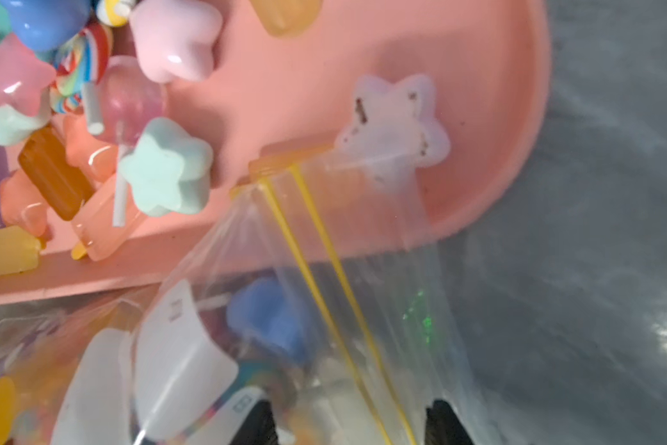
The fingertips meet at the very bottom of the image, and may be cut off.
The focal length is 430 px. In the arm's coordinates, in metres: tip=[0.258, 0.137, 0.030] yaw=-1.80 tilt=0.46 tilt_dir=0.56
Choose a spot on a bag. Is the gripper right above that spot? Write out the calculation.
Bag: pixel (215, 388)
Going straight down, the gripper lands at: (377, 376)
Error right in the image ≈ -0.022 m
Error up in the image ≈ 0.014 m (as if seen from straight overhead; perspective puts the point's pixel below the landing spot)
Image right, in the arm's axes = (cos(yaw), sin(yaw)) = (cos(-1.80), sin(-1.80)) = (-0.227, -0.974)
Image up, in the arm's axes = (-sin(yaw), cos(yaw)) = (0.974, -0.227)
Move = error right × image right + error up × image up = -0.022 × (-0.227, -0.974) + 0.014 × (0.974, -0.227) = (0.019, 0.018) m
Goal = tip + move = (0.258, 0.137) + (0.019, 0.018) = (0.277, 0.155) m
Length of the move = √(0.019² + 0.018²) = 0.026 m
Lined up (within 0.02 m)? 0.026 ≥ 0.02, so no
